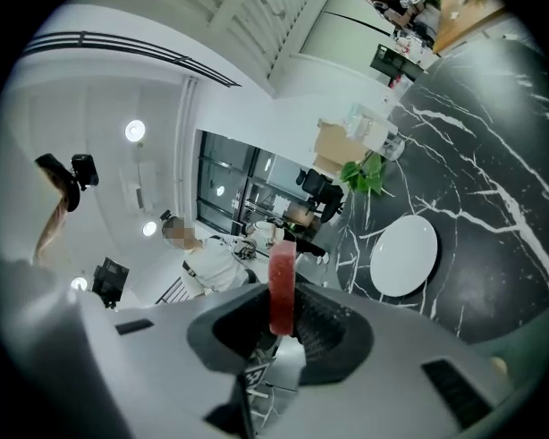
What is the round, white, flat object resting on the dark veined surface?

A plate

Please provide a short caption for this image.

Gripper view beside a black marble-patterned tabletop

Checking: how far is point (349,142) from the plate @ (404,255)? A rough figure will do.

My estimate is 3.0m.

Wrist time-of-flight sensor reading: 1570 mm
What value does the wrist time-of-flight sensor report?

The wrist time-of-flight sensor reports 1570 mm.

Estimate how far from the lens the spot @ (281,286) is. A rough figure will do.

It's roughly 0.1m from the lens.

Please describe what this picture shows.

A fisheye view from a gripper shows a reddish-pink block between its dark jaws, beside a black marble-patterned surface with a white plate, in a bright room with people in the background.

